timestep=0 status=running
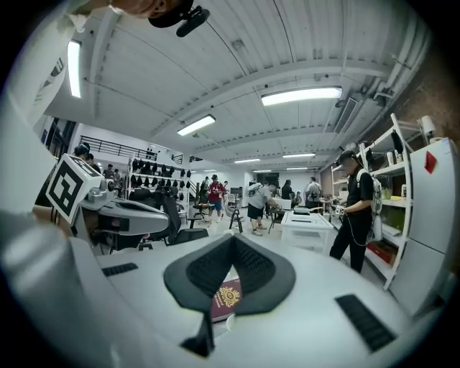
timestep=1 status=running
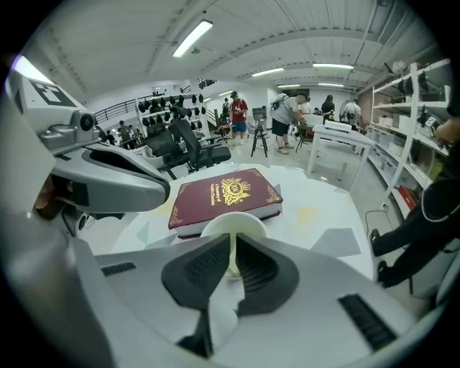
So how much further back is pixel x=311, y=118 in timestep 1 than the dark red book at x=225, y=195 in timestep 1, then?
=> 1.86m
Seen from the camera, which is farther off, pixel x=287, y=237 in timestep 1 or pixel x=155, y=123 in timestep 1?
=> pixel x=155, y=123 in timestep 1
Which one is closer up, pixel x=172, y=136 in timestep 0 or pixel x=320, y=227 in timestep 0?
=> pixel x=320, y=227 in timestep 0
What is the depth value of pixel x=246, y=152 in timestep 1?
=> 2.74m
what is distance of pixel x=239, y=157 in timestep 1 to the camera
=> 2.55m
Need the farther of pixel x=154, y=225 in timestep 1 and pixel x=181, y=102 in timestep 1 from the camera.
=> pixel x=181, y=102 in timestep 1
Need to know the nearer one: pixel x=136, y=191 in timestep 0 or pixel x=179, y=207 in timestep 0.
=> pixel x=136, y=191 in timestep 0
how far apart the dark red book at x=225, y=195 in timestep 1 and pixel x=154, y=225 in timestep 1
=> 0.20m
